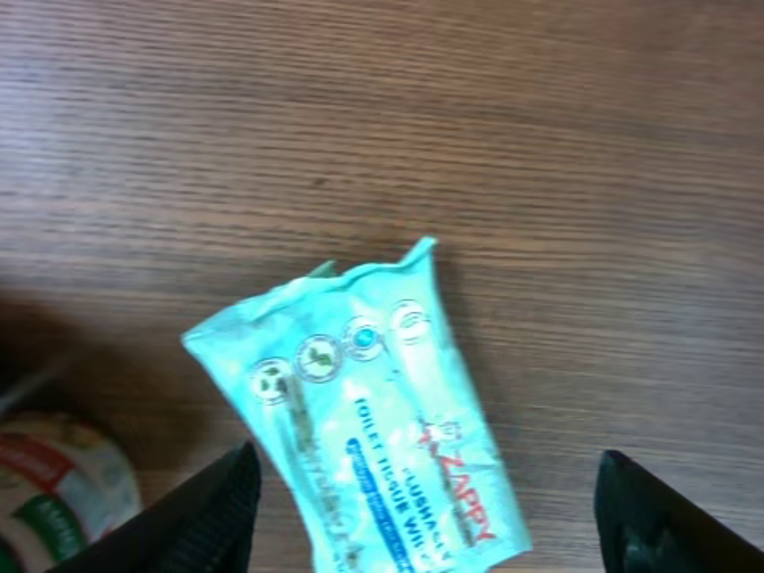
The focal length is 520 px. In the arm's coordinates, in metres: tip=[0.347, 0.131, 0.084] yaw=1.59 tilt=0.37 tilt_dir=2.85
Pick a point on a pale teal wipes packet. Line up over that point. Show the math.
Pale teal wipes packet: at (330, 357)
Going straight down, the gripper lands at: (401, 377)
Gap right in the image ≈ -0.022 m
Gap up in the image ≈ 0.008 m
Image right, in the arm's axes = (cos(yaw), sin(yaw)) = (cos(1.59), sin(1.59)) = (-0.019, 1.000)
Image up, in the arm's axes = (-sin(yaw), cos(yaw)) = (-1.000, -0.019)
Move = gap right * image right + gap up * image up = -0.022 * (-0.019, 1.000) + 0.008 * (-1.000, -0.019) = (-0.008, -0.022) m
Goal = tip + move = (0.347, 0.131) + (-0.008, -0.022) = (0.339, 0.109) m
Distance to move = sqrt((-0.008)^2 + (-0.022)^2) = 0.023 m
Lined up to begin with (within 0.02 m)? 0.023 >= 0.02, so no
